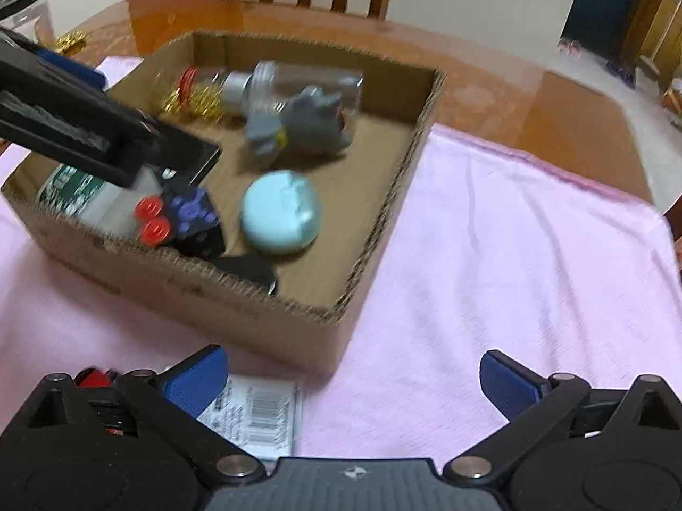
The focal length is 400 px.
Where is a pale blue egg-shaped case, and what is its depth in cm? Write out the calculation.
Position in the image: (281, 214)
Opposite edges: (240, 213), (322, 213)
Apparent size = 322 − 240 = 82 px
Actual size ≈ 5.2 cm
Depth = focal length × actual size ÷ apparent size = 400 × 5.2 ÷ 82 = 25.4 cm
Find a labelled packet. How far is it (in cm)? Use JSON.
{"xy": [257, 416], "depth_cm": 19.6}
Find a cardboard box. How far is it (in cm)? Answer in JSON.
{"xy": [396, 192], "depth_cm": 20.2}
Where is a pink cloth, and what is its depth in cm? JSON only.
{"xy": [502, 267], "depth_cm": 27.4}
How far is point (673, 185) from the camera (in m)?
1.673
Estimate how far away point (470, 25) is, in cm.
171.2
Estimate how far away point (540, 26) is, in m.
1.578
